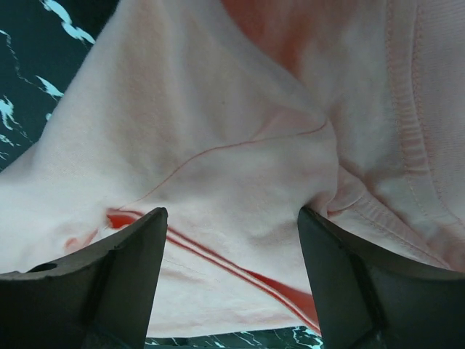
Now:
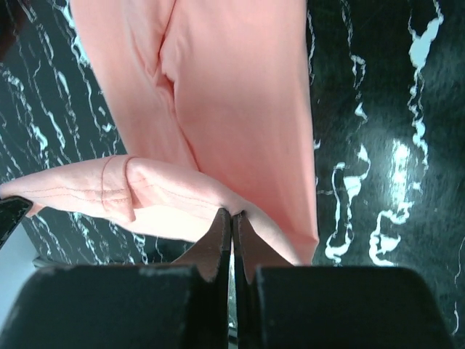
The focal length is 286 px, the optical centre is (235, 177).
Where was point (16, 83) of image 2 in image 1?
out of view
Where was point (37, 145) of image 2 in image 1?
out of view
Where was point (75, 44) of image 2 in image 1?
out of view
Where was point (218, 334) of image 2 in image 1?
on the gripper
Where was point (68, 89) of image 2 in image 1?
out of view
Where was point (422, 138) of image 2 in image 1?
[73, 24]
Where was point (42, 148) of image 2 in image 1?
out of view
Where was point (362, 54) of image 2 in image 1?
out of view
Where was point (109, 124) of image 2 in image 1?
out of view
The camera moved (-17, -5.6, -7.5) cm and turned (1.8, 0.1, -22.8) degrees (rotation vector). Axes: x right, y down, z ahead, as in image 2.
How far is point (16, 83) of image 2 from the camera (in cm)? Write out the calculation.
In image 1: out of view, so can't triangulate
Estimated depth ≈ 39.0 cm
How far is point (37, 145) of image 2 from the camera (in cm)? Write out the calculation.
In image 1: out of view, so can't triangulate
Estimated depth ≈ 43.9 cm
